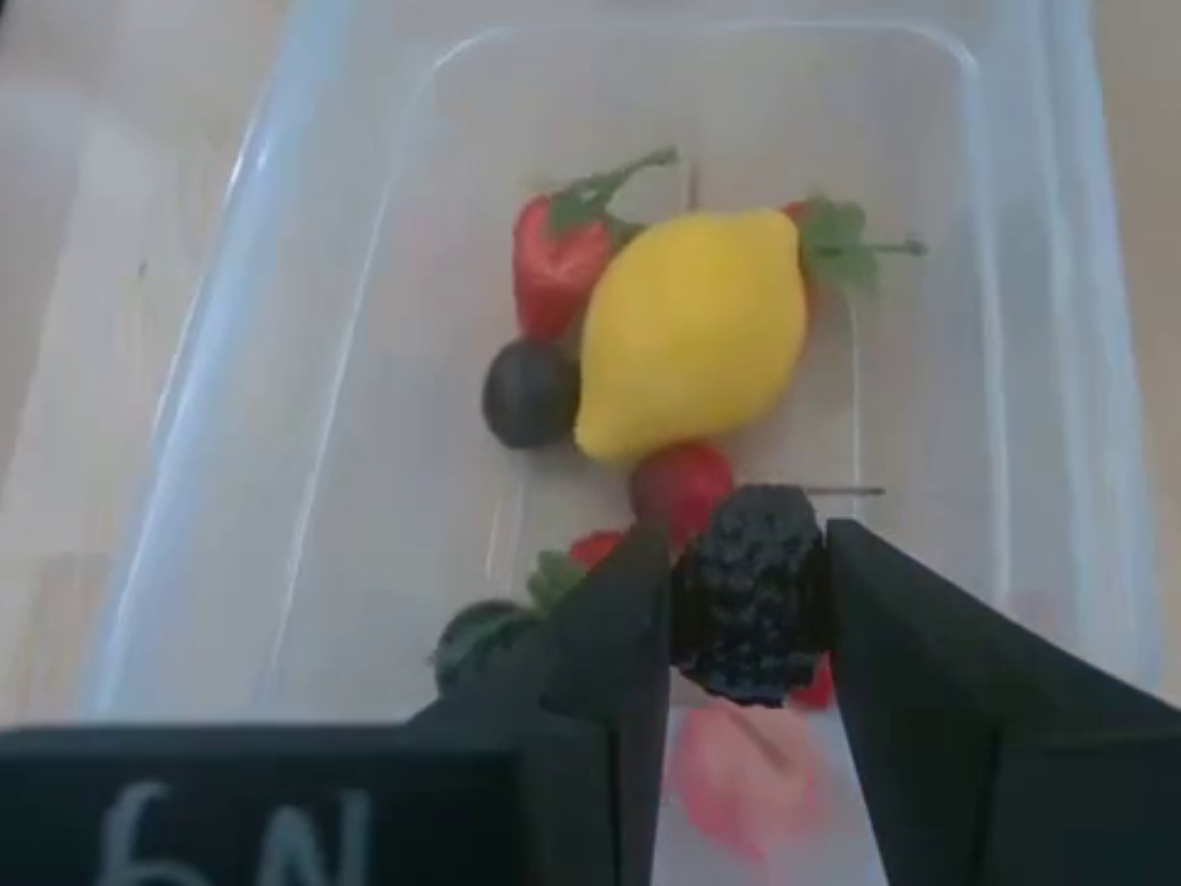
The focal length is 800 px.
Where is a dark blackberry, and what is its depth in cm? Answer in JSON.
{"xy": [749, 586], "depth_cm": 9.1}
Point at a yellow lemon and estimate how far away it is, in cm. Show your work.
Pixel: (692, 338)
Opposite edges: (684, 215), (694, 439)
Span in the image = sqrt((694 - 684)^2 + (439 - 215)^2) = 224 px
Physical span ≈ 4.2 cm
Distance = focal length * physical span / span in the image = 800 * 4.2 / 224 = 15.0 cm
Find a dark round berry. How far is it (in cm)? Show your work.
Pixel: (527, 390)
Opposite edges: (531, 340), (531, 449)
Span in the image = 449 - 340 = 109 px
Physical span ≈ 2.3 cm
Distance = focal length * physical span / span in the image = 800 * 2.3 / 109 = 16.9 cm
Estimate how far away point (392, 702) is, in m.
0.15
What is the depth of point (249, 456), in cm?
17.7
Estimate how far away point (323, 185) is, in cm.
20.5
